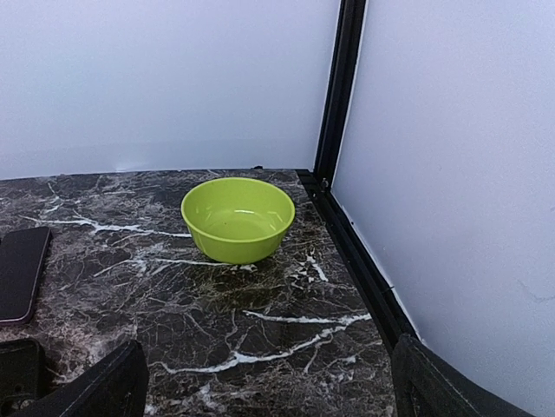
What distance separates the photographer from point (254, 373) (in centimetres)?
20.1

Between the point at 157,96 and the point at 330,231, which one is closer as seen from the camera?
the point at 330,231

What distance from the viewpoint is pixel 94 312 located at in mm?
223

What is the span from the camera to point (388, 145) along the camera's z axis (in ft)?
1.183

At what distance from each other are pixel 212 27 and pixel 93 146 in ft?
0.899

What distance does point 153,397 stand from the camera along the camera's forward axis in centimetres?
17.3

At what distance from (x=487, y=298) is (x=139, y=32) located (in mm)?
531

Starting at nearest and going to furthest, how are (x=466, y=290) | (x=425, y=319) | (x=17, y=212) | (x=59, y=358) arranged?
(x=59, y=358), (x=466, y=290), (x=425, y=319), (x=17, y=212)

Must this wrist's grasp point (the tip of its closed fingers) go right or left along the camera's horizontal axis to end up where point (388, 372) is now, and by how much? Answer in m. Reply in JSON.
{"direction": "right", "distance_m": 0.098}

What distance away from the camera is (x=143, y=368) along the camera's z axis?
0.093 metres

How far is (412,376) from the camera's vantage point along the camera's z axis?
80 mm

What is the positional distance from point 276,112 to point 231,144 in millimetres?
92

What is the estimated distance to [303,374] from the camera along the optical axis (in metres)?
0.203

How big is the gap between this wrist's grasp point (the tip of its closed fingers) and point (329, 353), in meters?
0.151

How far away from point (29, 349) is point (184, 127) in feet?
1.257

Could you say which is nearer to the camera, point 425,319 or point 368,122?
point 425,319

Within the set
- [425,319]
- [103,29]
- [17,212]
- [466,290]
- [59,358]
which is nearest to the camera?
[59,358]

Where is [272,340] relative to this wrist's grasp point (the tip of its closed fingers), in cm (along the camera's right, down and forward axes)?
(0.2, 5.5, 13.3)

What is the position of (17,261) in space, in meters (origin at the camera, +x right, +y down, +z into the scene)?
(-0.274, 0.057, 0.240)

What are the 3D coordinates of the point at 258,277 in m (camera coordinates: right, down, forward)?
(-0.010, 0.067, 0.286)

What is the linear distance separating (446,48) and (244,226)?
289mm

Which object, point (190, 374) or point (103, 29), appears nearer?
point (190, 374)

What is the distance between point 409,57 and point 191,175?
0.345m

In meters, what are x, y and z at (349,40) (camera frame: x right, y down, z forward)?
(0.124, -0.262, 0.399)

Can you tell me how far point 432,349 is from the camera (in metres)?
0.259

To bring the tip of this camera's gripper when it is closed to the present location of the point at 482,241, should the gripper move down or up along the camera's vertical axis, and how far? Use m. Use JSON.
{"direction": "up", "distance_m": 0.025}

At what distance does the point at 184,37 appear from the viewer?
37.7 centimetres
